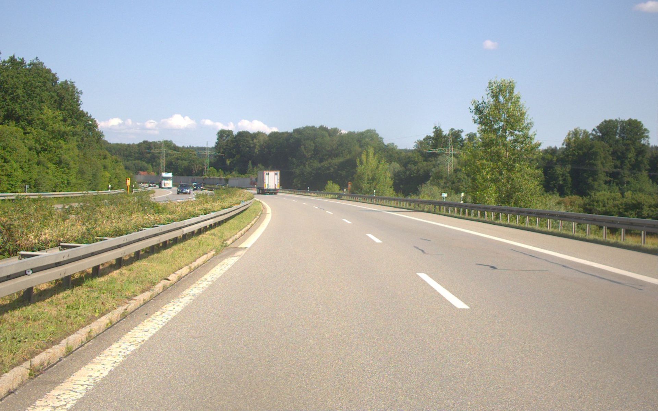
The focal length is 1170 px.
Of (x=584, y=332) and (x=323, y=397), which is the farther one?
(x=584, y=332)

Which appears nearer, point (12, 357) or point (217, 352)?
point (12, 357)

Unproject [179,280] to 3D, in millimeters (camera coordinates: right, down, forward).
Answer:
(-2220, 1185, 17672)

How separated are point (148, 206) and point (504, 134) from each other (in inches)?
1868

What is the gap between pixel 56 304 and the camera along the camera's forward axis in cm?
1268

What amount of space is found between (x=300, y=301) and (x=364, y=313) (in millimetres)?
1508

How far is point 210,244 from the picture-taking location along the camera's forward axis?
25.9m

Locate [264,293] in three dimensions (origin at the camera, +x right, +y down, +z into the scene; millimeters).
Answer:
(-875, 1279, 16388)

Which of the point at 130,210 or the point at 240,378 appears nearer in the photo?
the point at 240,378

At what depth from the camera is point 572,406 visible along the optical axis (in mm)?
8098

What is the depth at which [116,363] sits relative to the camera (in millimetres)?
9925

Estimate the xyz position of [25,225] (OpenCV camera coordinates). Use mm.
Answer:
(-3733, 294, 14545)

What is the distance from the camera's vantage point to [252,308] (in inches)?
566

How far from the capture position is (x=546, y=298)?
15904mm

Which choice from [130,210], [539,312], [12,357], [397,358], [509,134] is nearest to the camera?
[12,357]

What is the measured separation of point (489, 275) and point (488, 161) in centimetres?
6070

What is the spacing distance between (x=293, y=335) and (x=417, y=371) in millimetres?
2423

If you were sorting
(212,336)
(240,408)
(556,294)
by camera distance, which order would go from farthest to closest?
1. (556,294)
2. (212,336)
3. (240,408)

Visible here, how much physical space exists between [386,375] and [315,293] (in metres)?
7.10

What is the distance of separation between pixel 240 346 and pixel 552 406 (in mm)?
3703

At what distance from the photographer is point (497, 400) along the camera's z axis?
27.2ft

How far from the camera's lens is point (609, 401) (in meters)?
8.37

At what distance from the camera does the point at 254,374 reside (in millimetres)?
9391
